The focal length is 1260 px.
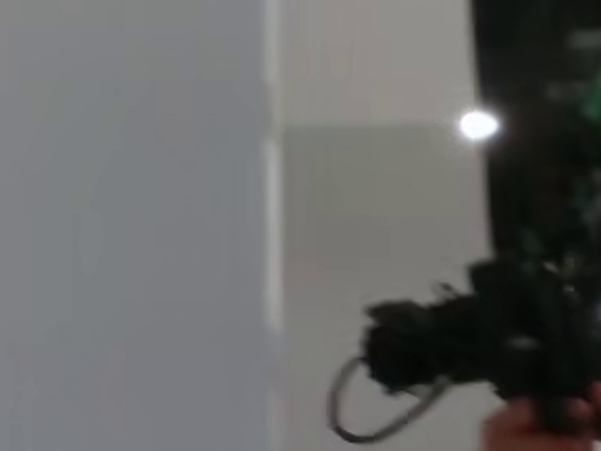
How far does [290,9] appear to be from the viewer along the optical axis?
2.084 meters

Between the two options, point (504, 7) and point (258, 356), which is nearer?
point (258, 356)

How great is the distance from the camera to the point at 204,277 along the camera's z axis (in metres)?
0.834

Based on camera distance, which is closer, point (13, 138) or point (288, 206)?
point (13, 138)

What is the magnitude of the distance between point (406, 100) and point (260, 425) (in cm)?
127.9

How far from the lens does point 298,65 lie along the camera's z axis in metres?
2.042

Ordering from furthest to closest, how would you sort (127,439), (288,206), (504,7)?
(504,7)
(288,206)
(127,439)

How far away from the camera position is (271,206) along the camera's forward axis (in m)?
0.858

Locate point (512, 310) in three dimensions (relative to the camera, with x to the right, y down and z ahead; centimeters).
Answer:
(14.1, 5.7, 85.1)

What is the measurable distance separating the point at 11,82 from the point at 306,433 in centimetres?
99.4

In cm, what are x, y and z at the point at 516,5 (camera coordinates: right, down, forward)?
(75.3, -77.1, 443.6)

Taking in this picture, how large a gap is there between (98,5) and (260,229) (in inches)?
8.81

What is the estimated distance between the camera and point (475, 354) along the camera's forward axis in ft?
2.834

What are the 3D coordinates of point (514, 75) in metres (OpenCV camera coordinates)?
(0.736, -0.517, 4.380)

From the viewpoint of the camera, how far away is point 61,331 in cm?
81.8

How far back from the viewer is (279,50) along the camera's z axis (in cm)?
205.4

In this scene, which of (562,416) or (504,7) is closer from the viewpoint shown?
(562,416)

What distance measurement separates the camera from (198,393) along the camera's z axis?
0.800 meters

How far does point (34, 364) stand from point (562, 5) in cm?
384.7

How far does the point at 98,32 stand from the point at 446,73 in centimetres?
117.8

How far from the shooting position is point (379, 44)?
2054 mm

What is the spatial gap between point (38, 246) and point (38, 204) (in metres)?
0.031

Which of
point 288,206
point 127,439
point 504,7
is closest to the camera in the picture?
point 127,439
